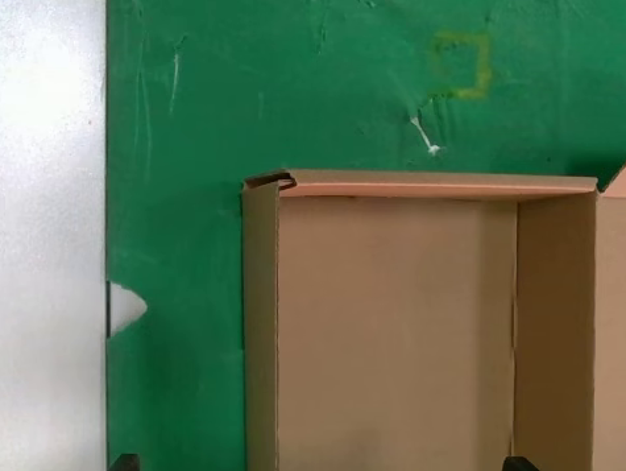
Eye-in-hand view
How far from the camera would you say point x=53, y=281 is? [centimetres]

22 cm

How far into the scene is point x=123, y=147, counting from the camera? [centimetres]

23 cm

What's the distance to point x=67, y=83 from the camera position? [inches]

9 in

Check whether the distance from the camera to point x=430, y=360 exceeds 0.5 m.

No

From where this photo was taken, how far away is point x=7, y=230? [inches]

8 in

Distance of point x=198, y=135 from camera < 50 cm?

Yes

